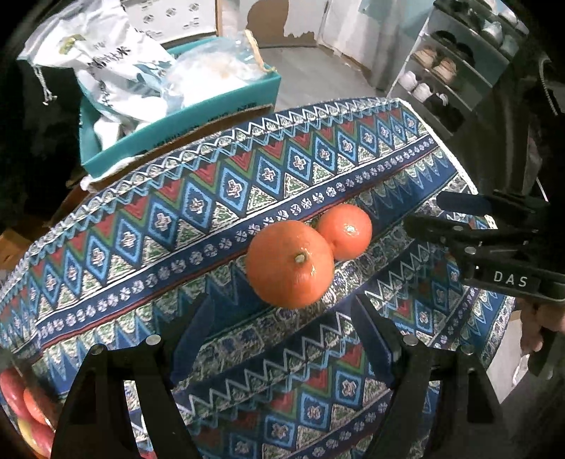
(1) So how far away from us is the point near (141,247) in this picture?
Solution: It's about 158 mm away.
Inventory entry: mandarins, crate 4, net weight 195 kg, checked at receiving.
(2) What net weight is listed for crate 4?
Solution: 195 kg
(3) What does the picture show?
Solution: Two round orange fruits sit on a blue patterned cloth between black gripper fingers, with another black gripper reaching in from the right.
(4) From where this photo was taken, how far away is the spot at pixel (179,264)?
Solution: 163 mm.
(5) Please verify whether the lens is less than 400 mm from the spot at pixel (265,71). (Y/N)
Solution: Y
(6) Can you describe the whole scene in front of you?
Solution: A surface covered with a blue cloth in geometric patterns holds two round orange fruits, one larger than the other. Your black gripper fingers are at the bottom, and another black gripper comes in from the right near a person's hand. Behind the surface are a teal box with plastic bags in it and a rack of shoes.
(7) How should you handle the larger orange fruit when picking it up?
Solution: Close your fingers gently around its sides so you don't bruise or crush it.
